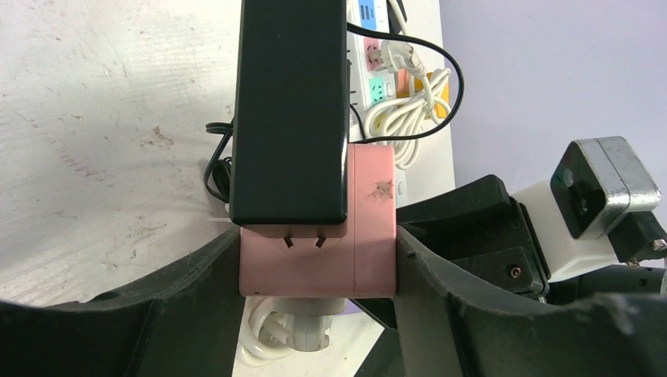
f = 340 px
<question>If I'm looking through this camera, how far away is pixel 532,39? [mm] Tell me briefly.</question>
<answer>In camera coordinates, pixel 532,39 has a depth of 616 mm.</answer>
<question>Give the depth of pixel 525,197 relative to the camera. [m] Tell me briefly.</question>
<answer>The distance between the lens and pixel 525,197 is 0.210 m.</answer>
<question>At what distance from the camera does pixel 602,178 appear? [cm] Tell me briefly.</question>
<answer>Along the camera's viewing axis, pixel 602,178 is 15.8 cm out.</answer>
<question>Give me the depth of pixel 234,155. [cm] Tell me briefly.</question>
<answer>The z-distance from the camera to pixel 234,155 is 8.5 cm.</answer>
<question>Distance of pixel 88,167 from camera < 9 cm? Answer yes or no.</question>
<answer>No</answer>
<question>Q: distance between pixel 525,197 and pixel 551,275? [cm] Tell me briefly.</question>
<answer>The straight-line distance between pixel 525,197 and pixel 551,275 is 5.0 cm.</answer>
